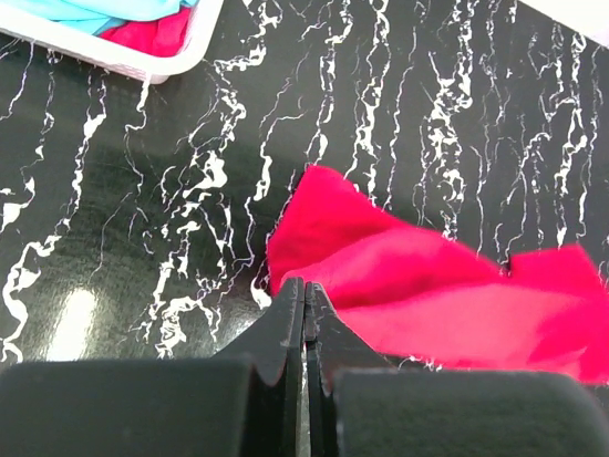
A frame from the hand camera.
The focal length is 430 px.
In the depth comparison of pixel (79, 159) and pixel (492, 72), the closer one is pixel (79, 159).
The estimated depth of pixel (540, 40) from the camera is 65 centimeters.
The camera sees pixel (328, 116) at a depth of 51 centimeters.
The camera sees pixel (450, 92) at a depth of 58 centimeters.
Pixel (102, 302) sits 40 centimeters from the camera.
Along the camera's viewing axis, pixel (114, 127) is 43 centimeters out.
The direct distance between pixel (328, 116) and pixel (540, 40) works out to 39 centimeters.
